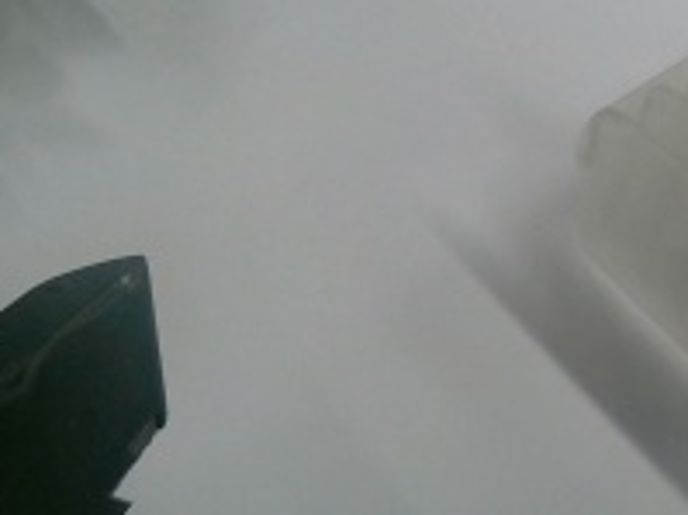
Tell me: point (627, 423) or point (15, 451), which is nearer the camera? Point (15, 451).
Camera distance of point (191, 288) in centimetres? Approximately 29.0 cm.
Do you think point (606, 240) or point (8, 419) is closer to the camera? Point (8, 419).
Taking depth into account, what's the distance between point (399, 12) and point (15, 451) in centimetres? Approximately 32.4 cm.
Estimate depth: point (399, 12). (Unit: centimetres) Approximately 35.8 cm.
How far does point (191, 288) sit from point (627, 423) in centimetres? Approximately 16.3 cm.
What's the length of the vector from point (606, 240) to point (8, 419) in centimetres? Approximately 21.6 cm.
